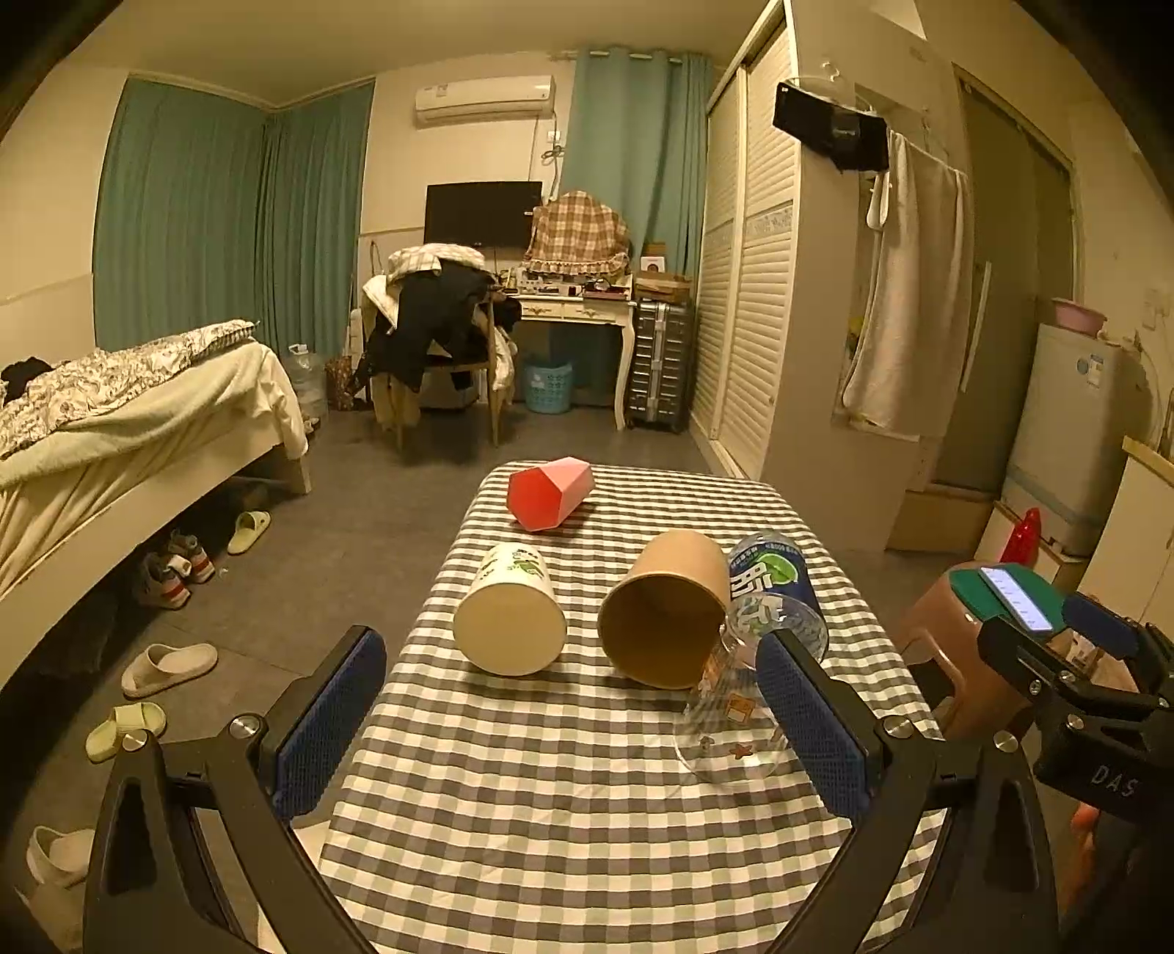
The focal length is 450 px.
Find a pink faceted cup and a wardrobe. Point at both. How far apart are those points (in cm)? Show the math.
Pink faceted cup: at (549, 490), depth ≈ 42.9 cm
Wardrobe: at (762, 294), depth ≈ 144.1 cm
Gap in the image plane ≈ 105.6 cm
Depth gap = 144.1 - 42.9 = 101.2 cm
Distance = sqrt(gap in the image plane^2 + depth gap^2) = sqrt(105.6^2 + 101.2^2) = 146.3 cm
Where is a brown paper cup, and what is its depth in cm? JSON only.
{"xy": [663, 610], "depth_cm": 32.9}
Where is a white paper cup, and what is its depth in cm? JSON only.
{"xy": [507, 611], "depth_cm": 26.5}
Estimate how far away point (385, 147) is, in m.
2.177
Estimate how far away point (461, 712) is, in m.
0.249
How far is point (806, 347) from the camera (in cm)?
112.8
